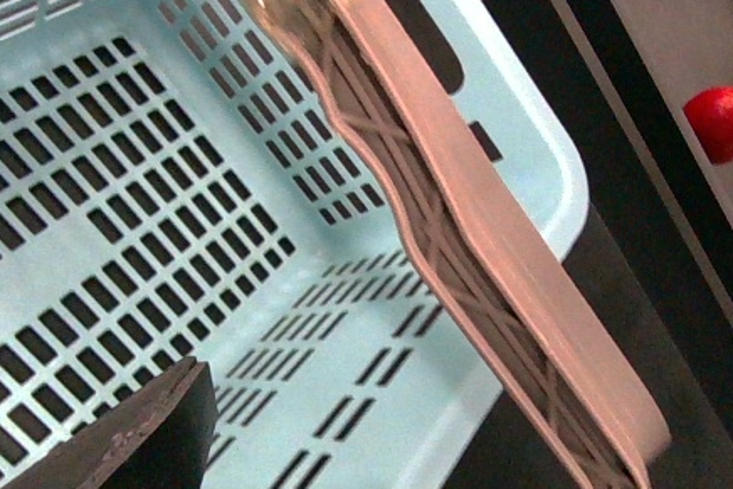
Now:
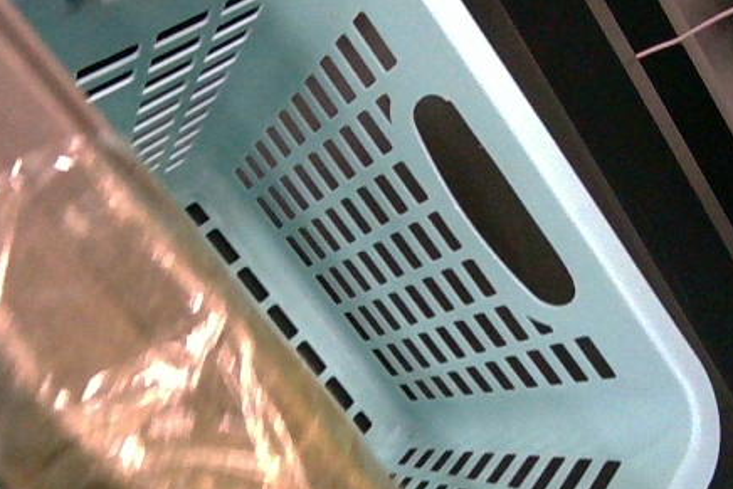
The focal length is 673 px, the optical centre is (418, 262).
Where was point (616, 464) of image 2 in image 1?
hidden
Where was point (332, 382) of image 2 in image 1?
[256, 208]
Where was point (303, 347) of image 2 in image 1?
[228, 174]
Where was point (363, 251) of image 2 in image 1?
[281, 70]
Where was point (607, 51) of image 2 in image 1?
out of view
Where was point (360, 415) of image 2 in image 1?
[284, 240]
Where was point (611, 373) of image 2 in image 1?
[498, 155]
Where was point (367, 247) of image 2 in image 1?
[284, 66]
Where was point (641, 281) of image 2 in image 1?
[520, 68]
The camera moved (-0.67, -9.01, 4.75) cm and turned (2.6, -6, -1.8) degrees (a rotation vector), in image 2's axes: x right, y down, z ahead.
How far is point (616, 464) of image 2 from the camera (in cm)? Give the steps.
Same point in image 1: hidden, so can't triangulate
Estimated depth ~ 29.8 cm
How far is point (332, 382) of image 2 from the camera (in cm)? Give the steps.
Same point in image 1: (256, 208)
Lens distortion: small
With the camera's turn undone = (256, 208) rotated by (-2.6, 6, 1.8) degrees = (331, 236)
Shift in y = 236 - 382 = -146 px
Pixels from centre = 236 - 262 = -26 px
Depth = (focal length * move down - pixels from centre * move ahead) / shift = (673 * (-9.01) - (-26) * 4.75) / (-146) = (-6063.73 - (-123.5)) / (-146) = -5940.23 / (-146) = 40.7 cm
